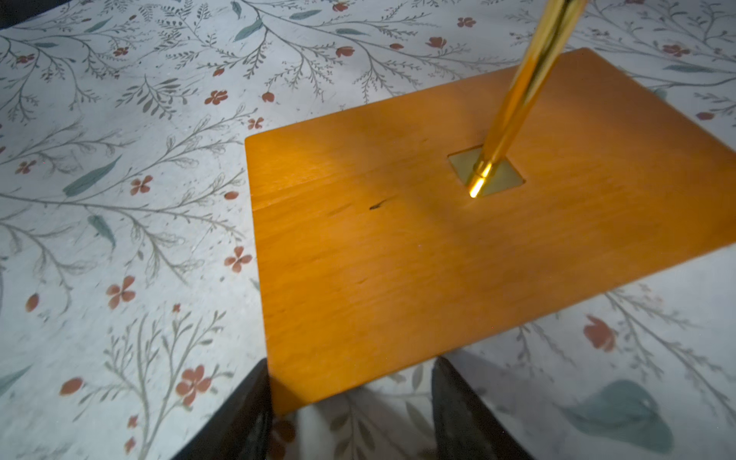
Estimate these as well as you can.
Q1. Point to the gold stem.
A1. (530,79)

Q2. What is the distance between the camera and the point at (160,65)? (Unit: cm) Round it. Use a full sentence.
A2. From the look of it, the point at (160,65) is 22 centimeters from the camera.

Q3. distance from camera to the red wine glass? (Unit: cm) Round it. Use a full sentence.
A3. I can't find the red wine glass in this picture.

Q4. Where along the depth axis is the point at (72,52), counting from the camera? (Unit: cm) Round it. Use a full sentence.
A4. The distance between the camera and the point at (72,52) comes out to 24 centimeters.

